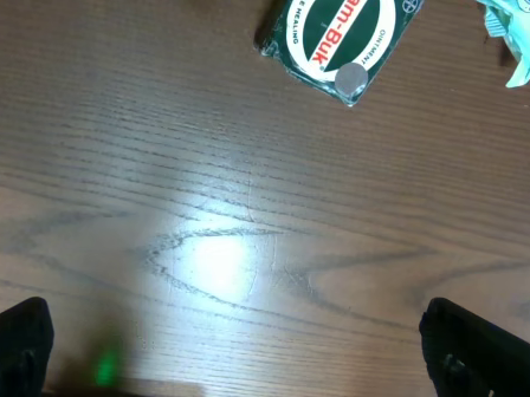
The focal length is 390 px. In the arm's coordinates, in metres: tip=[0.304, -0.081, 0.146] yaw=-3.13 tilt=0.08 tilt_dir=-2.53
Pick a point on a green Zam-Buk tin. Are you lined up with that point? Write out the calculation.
Green Zam-Buk tin: at (334, 31)
Where the gripper would land: (217, 137)
Gap right in the image ≈ 0.058 m
Gap up in the image ≈ 0.063 m
Image right, in the arm's axes = (cos(yaw), sin(yaw)) = (cos(-3.13), sin(-3.13)) = (-1.000, -0.012)
Image up, in the arm's axes = (-sin(yaw), cos(yaw)) = (0.012, -1.000)
Move = gap right × image right + gap up × image up = 0.058 × (-1.000, -0.012) + 0.063 × (0.012, -1.000) = (-0.057, -0.064) m
Goal = tip + move = (0.304, -0.081) + (-0.057, -0.064) = (0.247, -0.145) m
Length of the move = √((-0.057)² + (-0.064)²) = 0.086 m
Lined up (within 0.02 m)? 0.086 ≥ 0.02, so no
